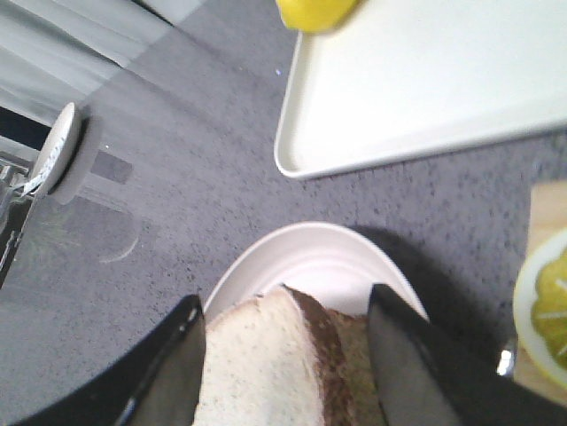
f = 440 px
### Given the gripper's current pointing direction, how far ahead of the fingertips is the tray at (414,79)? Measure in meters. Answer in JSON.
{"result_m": 0.176}

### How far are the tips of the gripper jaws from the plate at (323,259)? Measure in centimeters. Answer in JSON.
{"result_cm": 13.6}

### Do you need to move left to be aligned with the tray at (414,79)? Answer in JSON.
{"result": false}

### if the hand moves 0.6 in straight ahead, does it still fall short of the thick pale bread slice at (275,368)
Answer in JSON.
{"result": true}

